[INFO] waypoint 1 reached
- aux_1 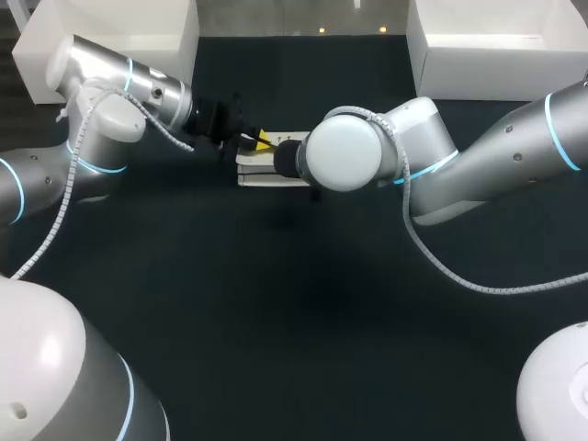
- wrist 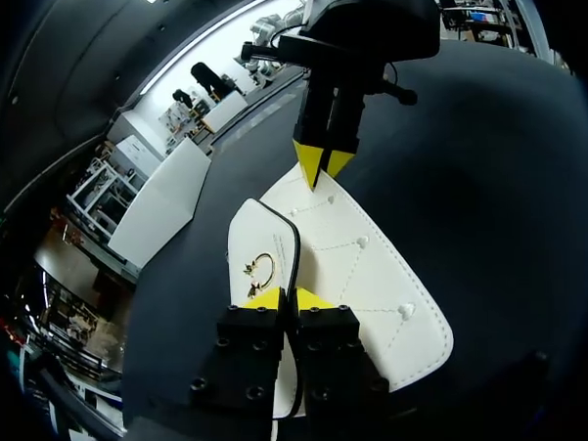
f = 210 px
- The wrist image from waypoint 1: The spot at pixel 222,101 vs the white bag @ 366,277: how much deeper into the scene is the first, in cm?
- 123.1 centimeters
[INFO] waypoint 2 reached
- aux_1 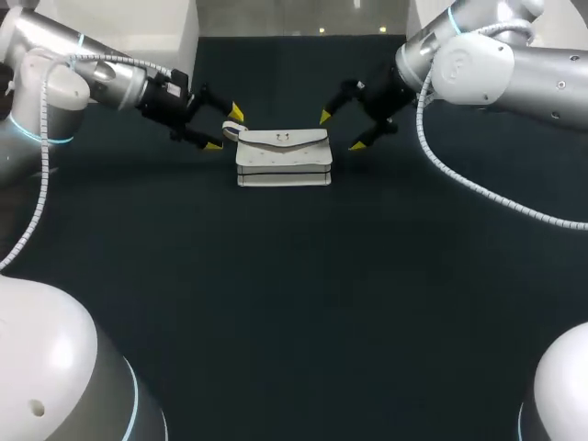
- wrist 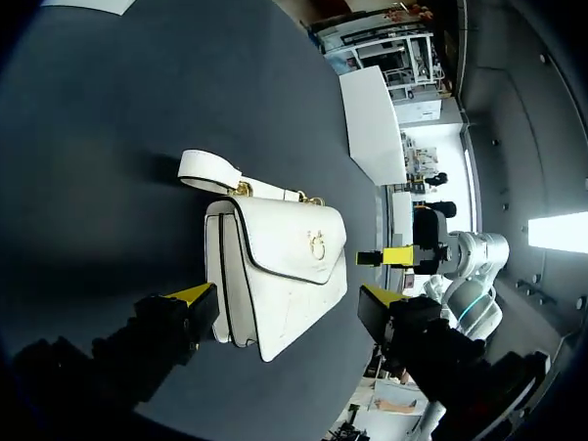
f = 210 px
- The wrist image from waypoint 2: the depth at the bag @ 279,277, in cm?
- 17.5 centimeters
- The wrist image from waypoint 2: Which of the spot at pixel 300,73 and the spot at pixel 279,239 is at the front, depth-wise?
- the spot at pixel 279,239
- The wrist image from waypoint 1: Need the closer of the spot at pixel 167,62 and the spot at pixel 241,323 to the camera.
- the spot at pixel 241,323
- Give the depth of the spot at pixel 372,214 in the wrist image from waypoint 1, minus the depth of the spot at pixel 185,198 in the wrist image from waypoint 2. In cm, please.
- 3.5 centimeters
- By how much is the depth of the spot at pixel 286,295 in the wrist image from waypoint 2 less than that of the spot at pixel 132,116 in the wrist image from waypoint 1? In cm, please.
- 361.6 centimeters
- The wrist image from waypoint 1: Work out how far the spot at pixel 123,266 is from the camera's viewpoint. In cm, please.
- 253.7 centimeters
